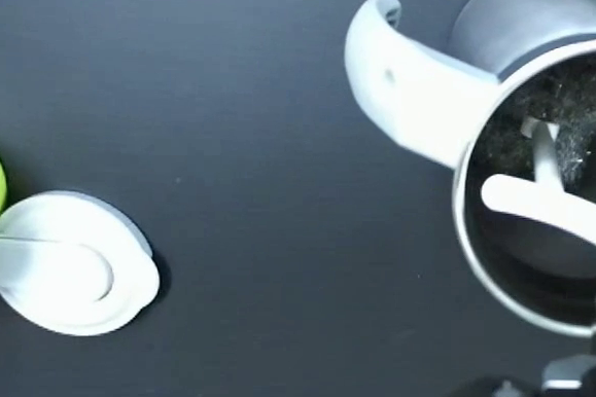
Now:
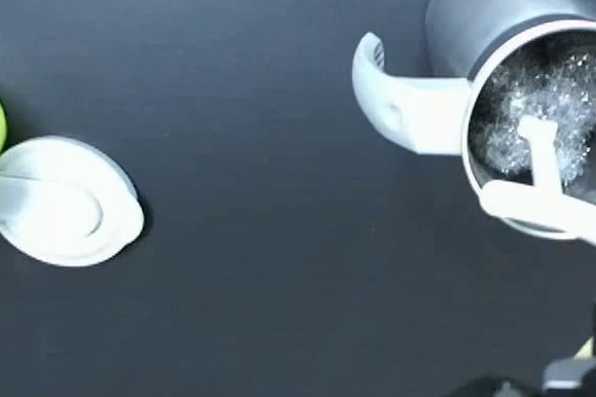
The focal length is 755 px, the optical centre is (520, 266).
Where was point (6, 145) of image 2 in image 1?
[7, 203]
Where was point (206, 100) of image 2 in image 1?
[219, 138]
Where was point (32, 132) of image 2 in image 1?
[35, 187]
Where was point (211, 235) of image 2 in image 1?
[236, 291]
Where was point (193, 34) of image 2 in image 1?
[199, 63]
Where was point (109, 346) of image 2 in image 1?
out of view
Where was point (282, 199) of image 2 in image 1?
[312, 245]
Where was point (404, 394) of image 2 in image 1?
out of view
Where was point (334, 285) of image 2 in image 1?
[377, 341]
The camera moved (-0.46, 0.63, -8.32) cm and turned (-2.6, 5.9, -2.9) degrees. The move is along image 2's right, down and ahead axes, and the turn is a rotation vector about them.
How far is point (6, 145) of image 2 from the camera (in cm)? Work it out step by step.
Same point in image 1: (7, 203)
Lens distortion: small
Without the rotation = (7, 203) rotated by (2.6, -5.9, 2.9) degrees = (-114, 131)
Shift in x = -114 - 6 = -120 px
Pixels from centre = -114 - 520 = -634 px
Depth = (focal length · move right - pixels from centre · move ahead) / shift = (755 · (-0.46) - (-634) · (-8.32)) / (-120) = (-347.3 - 5274.88) / (-120) = -5622.18 / (-120) = 46.9 cm
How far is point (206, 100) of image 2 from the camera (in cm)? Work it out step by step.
Same point in image 1: (219, 138)
Lens distortion: small
Without the rotation = (219, 138) rotated by (2.6, -5.9, 2.9) degrees = (130, 77)
Shift in x = 130 - 206 = -76 px
Pixels from centre = 130 - 520 = -390 px
Depth = (focal length · move right - pixels from centre · move ahead) / shift = (755 · (-0.46) - (-390) · (-8.32)) / (-76) = (-347.3 - 3244.8) / (-76) = -3592.1 / (-76) = 47.3 cm
